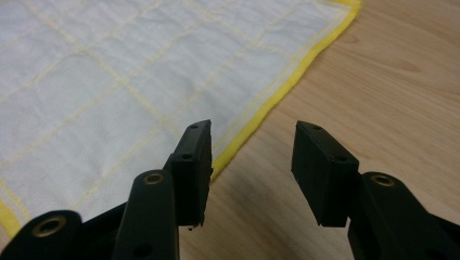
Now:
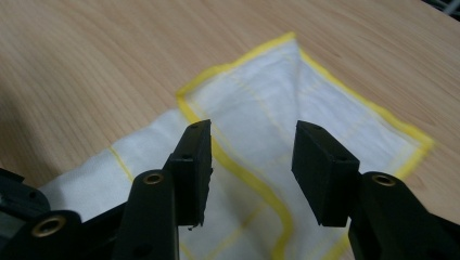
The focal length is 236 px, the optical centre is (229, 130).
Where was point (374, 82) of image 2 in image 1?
out of view
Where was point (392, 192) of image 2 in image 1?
on the gripper
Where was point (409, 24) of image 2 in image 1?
out of view
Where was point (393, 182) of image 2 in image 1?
on the gripper
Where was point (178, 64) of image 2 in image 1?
out of view
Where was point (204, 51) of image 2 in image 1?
out of view
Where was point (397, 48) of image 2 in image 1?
out of view
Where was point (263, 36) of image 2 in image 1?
out of view
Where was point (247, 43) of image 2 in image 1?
out of view
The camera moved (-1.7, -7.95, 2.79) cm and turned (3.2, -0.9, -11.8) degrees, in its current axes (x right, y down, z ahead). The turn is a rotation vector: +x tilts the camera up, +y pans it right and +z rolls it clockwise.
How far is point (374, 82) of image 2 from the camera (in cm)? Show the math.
Same point in image 1: out of view, so can't triangulate
Estimated depth ≈ 21.5 cm
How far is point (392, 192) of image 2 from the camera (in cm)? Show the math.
Same point in image 1: it moves with the camera, so can't triangulate
Estimated depth ≈ 6.4 cm
